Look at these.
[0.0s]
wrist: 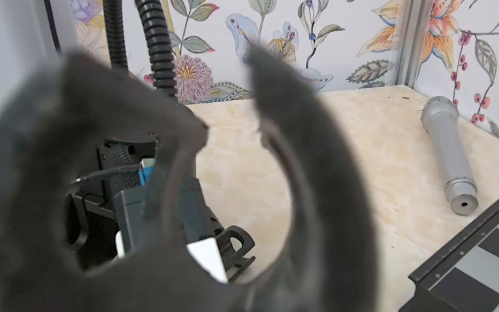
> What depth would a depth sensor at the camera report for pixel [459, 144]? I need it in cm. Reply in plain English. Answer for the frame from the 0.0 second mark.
Pixel [459, 144] is at a depth of 42.8 centimetres.
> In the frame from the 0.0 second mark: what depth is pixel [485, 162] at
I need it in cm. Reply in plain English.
Pixel [485, 162] sits 45.4 centimetres from the camera.
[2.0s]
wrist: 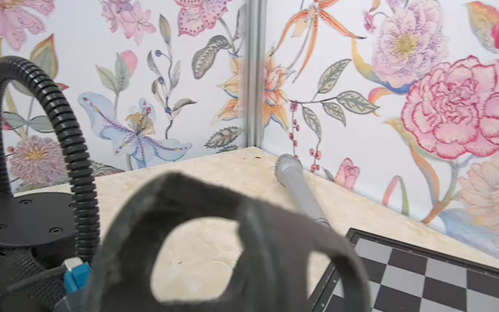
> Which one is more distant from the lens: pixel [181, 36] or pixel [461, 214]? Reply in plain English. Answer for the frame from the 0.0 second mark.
Ranking pixel [181, 36] and pixel [461, 214] by depth, the farther comes out as pixel [181, 36].
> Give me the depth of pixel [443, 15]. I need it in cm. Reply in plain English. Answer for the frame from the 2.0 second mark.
The range from the camera to pixel [443, 15] is 48.7 centimetres.
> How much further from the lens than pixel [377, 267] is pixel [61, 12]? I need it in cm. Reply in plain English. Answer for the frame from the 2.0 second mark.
Depth-wise, pixel [61, 12] exceeds pixel [377, 267] by 24.9 centimetres.
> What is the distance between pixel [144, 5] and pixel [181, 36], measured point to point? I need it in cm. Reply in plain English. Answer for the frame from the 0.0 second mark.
Straight-line distance, pixel [144, 5] to pixel [181, 36]: 51.9 centimetres.
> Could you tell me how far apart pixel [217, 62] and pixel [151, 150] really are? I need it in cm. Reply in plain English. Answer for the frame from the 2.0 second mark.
The 3D distance between pixel [217, 62] and pixel [151, 150] comes to 21.6 centimetres.
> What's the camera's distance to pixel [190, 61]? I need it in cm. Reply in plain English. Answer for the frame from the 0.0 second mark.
From the lens, pixel [190, 61] is about 67.5 centimetres away.
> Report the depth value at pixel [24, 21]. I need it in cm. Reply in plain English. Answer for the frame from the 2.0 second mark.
The distance from the camera to pixel [24, 21] is 57.3 centimetres.
